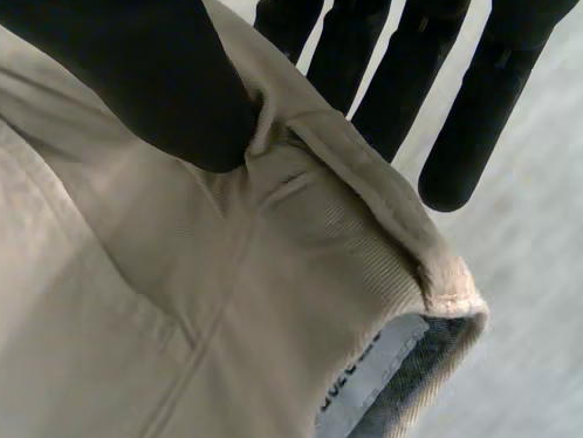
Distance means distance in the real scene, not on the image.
- Euclidean distance the spot at pixel <494, 409> to the spot at pixel <520, 303>: 5.0 inches
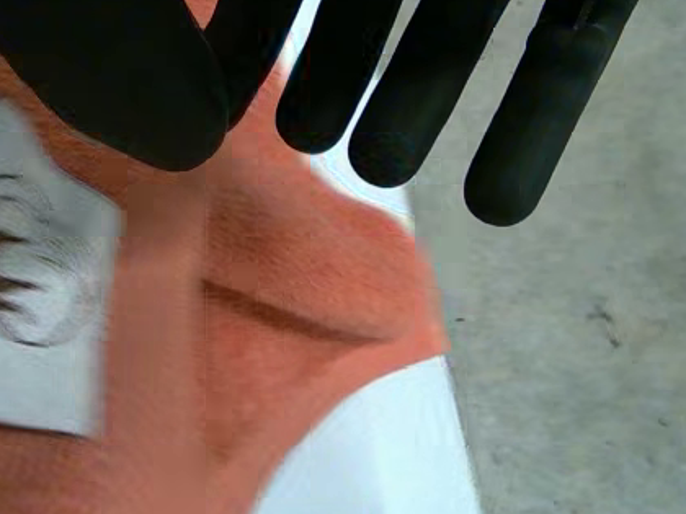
- Euclidean distance the spot at pixel <449, 41> to the spot at pixel <420, 498>: 10.8 inches
